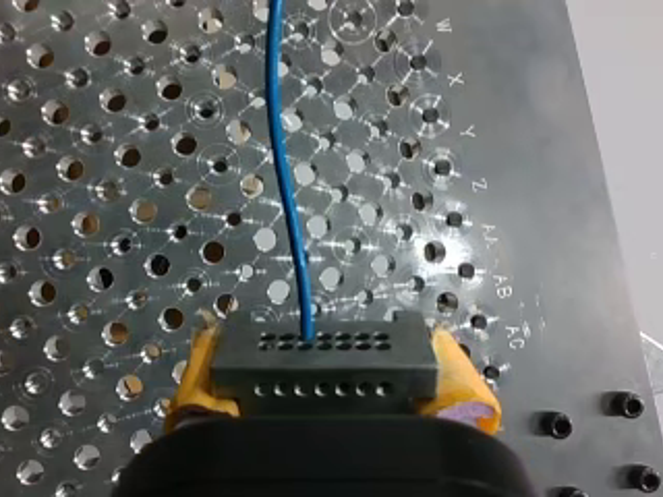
distance camera to the spot at (38, 311) (centimeters):
22
the spot at (59, 203) z distance from camera (centimeters):
22
distance the spot at (500, 77) to the spot at (59, 203) (centimeters):
17
est. distance the spot at (50, 46) to the spot at (649, 54) (centimeters):
23
3D distance between the spot at (38, 311) and the spot at (454, 40) (centimeters):
18
viewer distance to the spot at (454, 40) (centimeters):
24
camera range to the spot at (516, 208) (centimeters):
24
